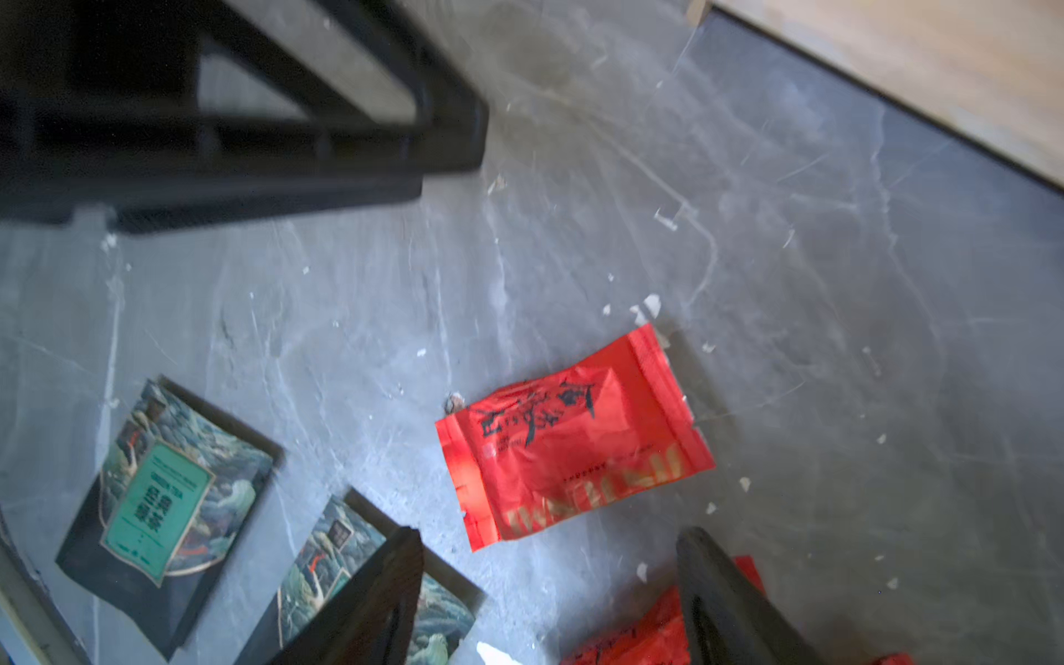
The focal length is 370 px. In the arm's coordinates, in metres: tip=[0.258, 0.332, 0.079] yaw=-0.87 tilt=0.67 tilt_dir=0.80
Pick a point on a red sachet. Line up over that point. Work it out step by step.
Red sachet: at (589, 435)
Going straight down, the gripper lands at: (556, 502)
Error right in the image ≈ 0.014 m
Error up in the image ≈ 0.024 m
Image right, in the arm's axes = (cos(yaw), sin(yaw)) = (cos(-0.87), sin(-0.87)) = (0.645, -0.764)
Image up, in the arm's axes = (-sin(yaw), cos(yaw)) = (0.764, 0.645)
Move = error right × image right + error up × image up = 0.014 × (0.645, -0.764) + 0.024 × (0.764, 0.645) = (0.027, 0.005) m
Goal = tip + move = (0.258, 0.332) + (0.027, 0.005) = (0.285, 0.337) m
Length of the move = √(0.027² + 0.005²) = 0.027 m
Lined up to begin with (within 0.02 m)? 0.027 ≥ 0.02, so no
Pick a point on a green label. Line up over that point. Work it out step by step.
Green label: at (172, 481)
Going straight down, the gripper lands at: (556, 502)
Error right in the image ≈ -0.179 m
Error up in the image ≈ 0.002 m
Image right, in the arm's axes = (cos(yaw), sin(yaw)) = (cos(-0.87), sin(-0.87)) = (0.645, -0.764)
Image up, in the arm's axes = (-sin(yaw), cos(yaw)) = (0.764, 0.645)
Move = error right × image right + error up × image up = -0.179 × (0.645, -0.764) + 0.002 × (0.764, 0.645) = (-0.114, 0.138) m
Goal = tip + move = (0.258, 0.332) + (-0.114, 0.138) = (0.144, 0.470) m
Length of the move = √((-0.114)² + 0.138²) = 0.179 m
Lined up to begin with (within 0.02 m)? 0.179 ≥ 0.02, so no
